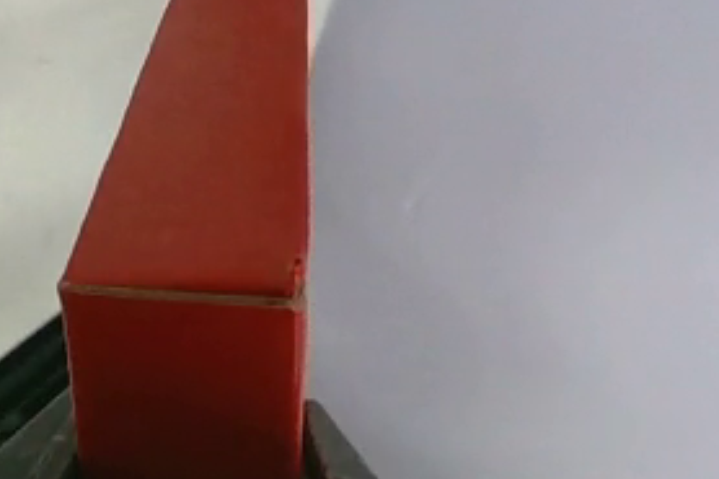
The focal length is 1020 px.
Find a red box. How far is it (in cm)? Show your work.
Position in the image: (184, 304)
Opposite edges: (70, 365), (303, 373)
Span in pixels = √((303 − 70)² + (373 − 365)²) = 233 px
True span ≈ 2.4 cm
Depth = focal length × true span / span in pixels = 1020 × 2.4 / 233 = 10.5 cm
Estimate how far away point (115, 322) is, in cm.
10.2
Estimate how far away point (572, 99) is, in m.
0.699
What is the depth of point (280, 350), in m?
0.102
